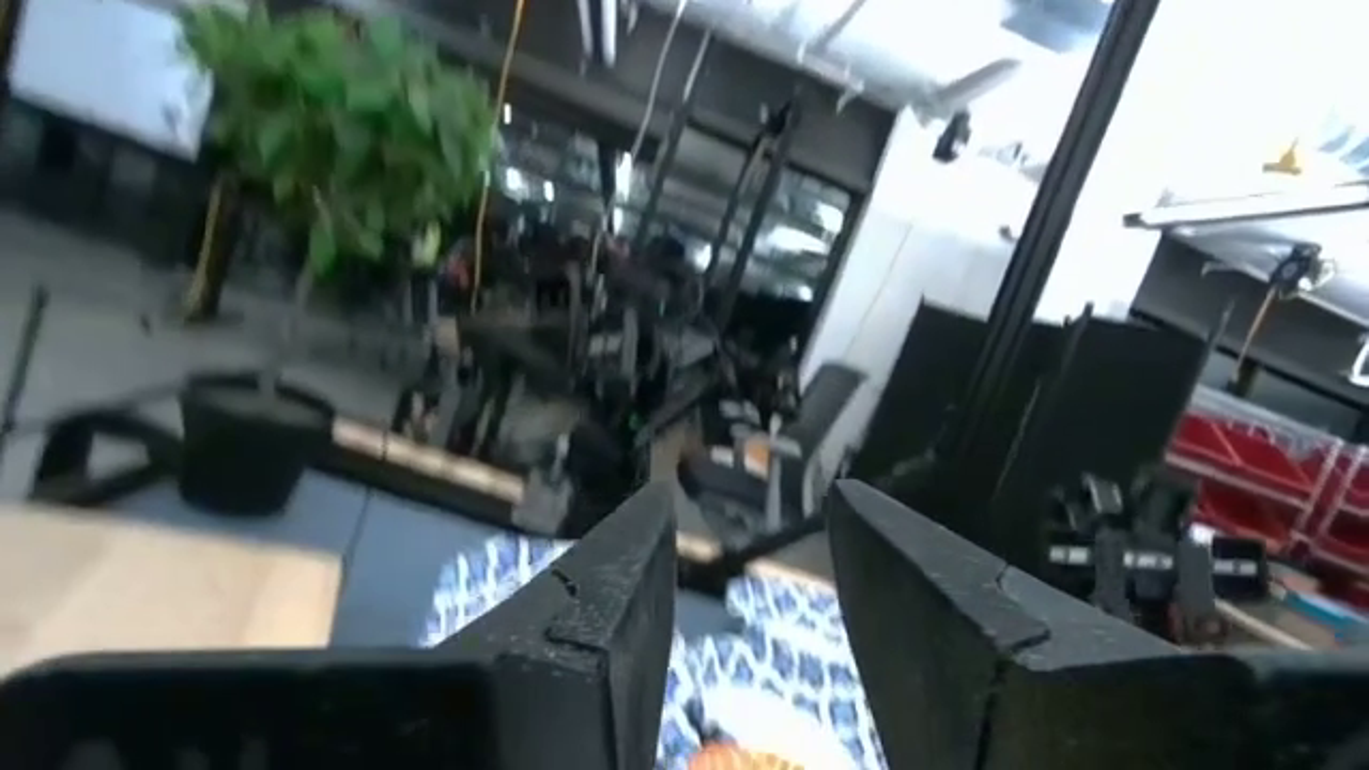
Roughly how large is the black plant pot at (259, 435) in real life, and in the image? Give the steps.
True span ≈ 11.6 cm
Edges: (253, 515), (257, 384)
Span in the image = √((257 − 253)² + (515 − 384)²) = 131 px
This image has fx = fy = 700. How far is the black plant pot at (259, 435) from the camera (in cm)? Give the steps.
Distance from the camera = focal length × true span / span in the image = 700 × 11.6 / 131 = 62.0 cm
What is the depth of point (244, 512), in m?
0.60
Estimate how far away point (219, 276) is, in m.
4.14
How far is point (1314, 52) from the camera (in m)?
3.42
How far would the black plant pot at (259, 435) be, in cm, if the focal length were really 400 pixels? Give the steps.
Distance from the camera = focal length × true span / span in the image = 400 × 11.6 / 131 = 35.4 cm
